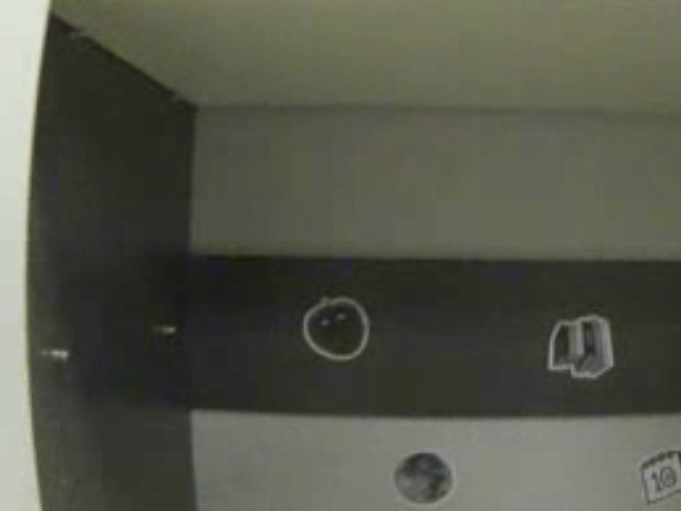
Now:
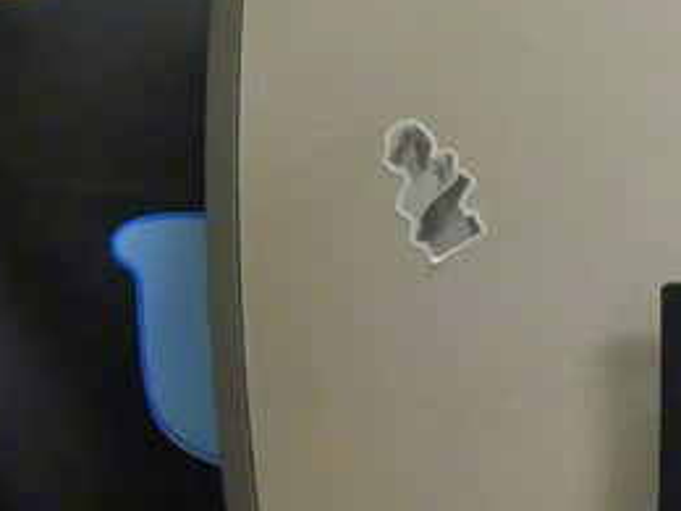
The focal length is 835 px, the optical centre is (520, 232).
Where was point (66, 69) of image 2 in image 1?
out of view
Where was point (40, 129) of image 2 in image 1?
out of view
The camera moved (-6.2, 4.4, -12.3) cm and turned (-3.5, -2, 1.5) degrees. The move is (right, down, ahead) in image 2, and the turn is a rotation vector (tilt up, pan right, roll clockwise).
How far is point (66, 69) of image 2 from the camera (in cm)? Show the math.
Same point in image 1: out of view, so can't triangulate
Estimated depth ≈ 82.2 cm
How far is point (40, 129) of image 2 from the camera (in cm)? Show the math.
Same point in image 1: out of view, so can't triangulate
Estimated depth ≈ 81.5 cm
